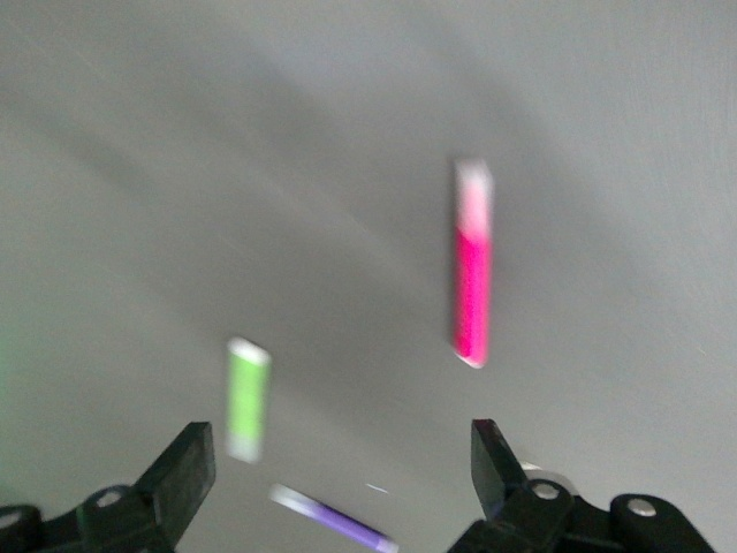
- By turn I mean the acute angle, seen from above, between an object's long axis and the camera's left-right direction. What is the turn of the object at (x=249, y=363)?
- 79 deg
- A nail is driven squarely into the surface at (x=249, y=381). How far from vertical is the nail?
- 4 deg
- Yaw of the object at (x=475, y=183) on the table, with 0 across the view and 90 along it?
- 84 deg
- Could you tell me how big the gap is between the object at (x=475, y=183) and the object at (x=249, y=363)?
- 5.3in
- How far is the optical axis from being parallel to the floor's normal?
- 34 deg
